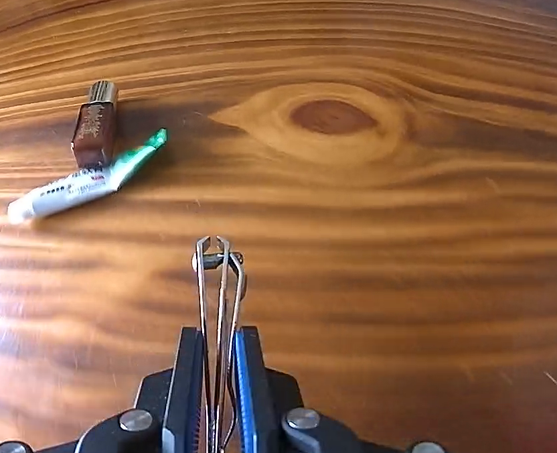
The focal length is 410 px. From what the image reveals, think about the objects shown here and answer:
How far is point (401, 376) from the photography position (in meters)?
0.155

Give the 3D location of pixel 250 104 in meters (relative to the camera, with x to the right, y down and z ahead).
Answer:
(-0.015, -0.069, 0.227)

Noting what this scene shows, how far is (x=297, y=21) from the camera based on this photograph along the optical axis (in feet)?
0.867

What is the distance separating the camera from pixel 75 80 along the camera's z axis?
0.252 meters

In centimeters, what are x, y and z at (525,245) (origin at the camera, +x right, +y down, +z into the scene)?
(12.4, 0.9, 17.9)

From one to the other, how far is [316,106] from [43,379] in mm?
199

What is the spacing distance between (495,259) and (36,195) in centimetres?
23.2

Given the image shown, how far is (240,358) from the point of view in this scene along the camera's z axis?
0.103m

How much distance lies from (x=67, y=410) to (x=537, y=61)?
0.360 m

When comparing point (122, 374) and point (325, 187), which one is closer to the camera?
point (122, 374)

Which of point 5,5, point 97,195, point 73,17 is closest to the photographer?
point 97,195

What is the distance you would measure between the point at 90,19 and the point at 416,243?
1.001 feet

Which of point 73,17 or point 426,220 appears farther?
point 73,17

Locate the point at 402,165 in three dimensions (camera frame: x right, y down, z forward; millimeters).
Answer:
(64, -31, 202)

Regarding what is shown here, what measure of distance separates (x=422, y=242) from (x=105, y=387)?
0.155 metres

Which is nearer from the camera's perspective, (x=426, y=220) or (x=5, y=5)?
(x=426, y=220)

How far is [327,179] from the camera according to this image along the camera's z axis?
20.0 cm

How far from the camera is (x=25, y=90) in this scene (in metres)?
0.254

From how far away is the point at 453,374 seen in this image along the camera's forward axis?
0.154 meters

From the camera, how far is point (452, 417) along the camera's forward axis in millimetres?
145

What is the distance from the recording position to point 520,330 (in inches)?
6.29

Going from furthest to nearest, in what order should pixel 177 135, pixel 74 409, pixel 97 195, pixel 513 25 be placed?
pixel 513 25
pixel 177 135
pixel 97 195
pixel 74 409

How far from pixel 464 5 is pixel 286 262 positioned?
0.859 feet
